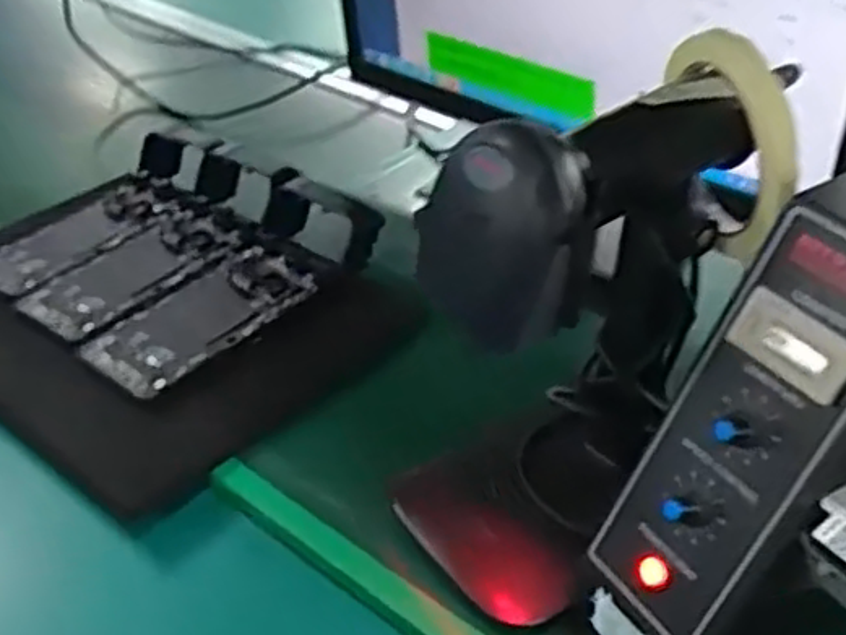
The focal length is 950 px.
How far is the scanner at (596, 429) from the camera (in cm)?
46.3
